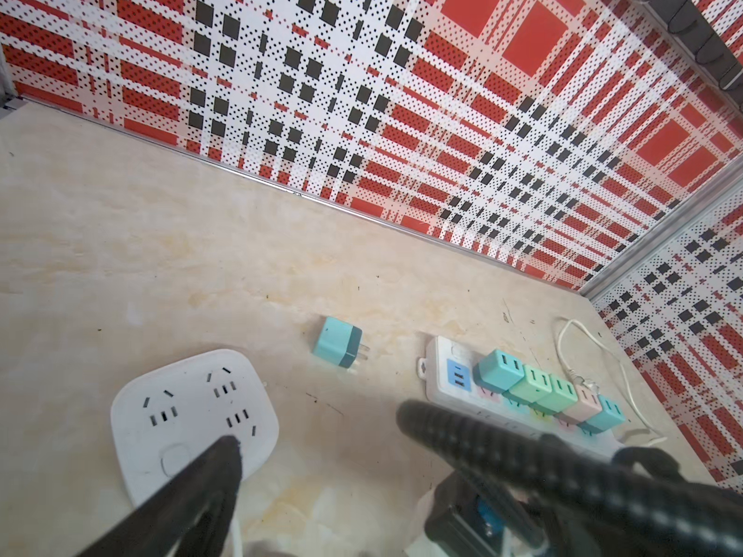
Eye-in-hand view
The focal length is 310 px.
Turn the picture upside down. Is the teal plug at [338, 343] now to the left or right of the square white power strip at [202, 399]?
Left.

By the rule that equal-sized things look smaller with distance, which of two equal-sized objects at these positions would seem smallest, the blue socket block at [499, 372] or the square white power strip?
The blue socket block.

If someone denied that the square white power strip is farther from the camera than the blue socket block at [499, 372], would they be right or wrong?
Right.

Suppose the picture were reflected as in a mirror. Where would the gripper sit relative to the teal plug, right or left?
Left.

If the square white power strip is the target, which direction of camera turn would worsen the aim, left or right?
Right.

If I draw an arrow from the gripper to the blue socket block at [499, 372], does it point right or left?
Right.

